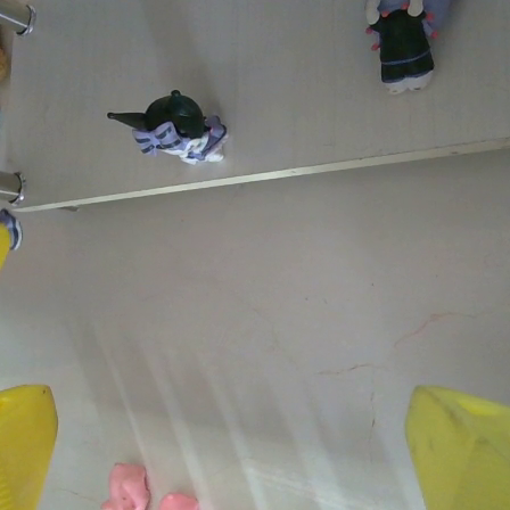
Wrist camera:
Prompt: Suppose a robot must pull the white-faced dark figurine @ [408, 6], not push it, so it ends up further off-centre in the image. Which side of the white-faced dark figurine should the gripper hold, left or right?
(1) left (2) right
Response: 2

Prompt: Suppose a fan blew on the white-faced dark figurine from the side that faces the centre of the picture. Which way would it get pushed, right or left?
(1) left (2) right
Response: 2

